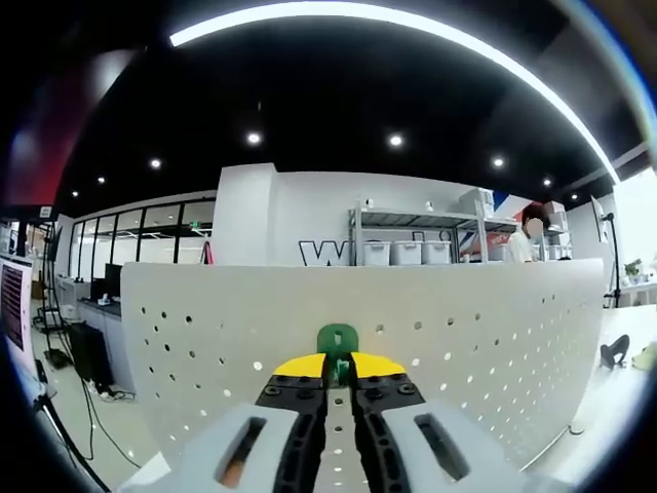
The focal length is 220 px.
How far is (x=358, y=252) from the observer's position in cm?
195.0

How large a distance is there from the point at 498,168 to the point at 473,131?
1093mm

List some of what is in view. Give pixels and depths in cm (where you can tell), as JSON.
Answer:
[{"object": "person", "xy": [534, 228]}, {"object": "white pegboard mounting plate", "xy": [462, 349], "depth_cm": 12.7}, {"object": "green hook", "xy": [337, 337], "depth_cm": 12.1}]

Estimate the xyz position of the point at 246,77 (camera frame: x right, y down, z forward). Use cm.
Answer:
(-90.2, -179.9, 156.8)

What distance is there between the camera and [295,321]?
12.5cm

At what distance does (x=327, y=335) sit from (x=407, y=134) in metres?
2.932

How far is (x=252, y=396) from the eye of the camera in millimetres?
116

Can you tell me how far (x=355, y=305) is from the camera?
0.128 m

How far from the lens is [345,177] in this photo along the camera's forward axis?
9.056ft

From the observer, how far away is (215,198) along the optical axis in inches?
120.99

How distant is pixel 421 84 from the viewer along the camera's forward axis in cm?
164.4

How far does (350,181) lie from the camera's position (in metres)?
2.757

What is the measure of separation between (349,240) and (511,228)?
8.315ft

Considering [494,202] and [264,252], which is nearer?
[264,252]

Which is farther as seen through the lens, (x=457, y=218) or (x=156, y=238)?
(x=156, y=238)

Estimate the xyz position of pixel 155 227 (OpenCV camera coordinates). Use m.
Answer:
(-3.241, -0.439, 2.938)

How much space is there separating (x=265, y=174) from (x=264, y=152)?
1.911 feet

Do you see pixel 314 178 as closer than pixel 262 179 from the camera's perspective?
No
